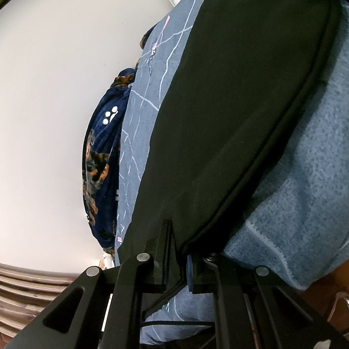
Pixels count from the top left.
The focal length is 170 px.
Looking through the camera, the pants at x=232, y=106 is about 8.6 centimeters away.
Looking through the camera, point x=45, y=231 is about 77.1 centimeters away.
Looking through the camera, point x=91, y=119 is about 57.1 centimeters away.
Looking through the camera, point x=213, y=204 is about 8.4 centimeters away.
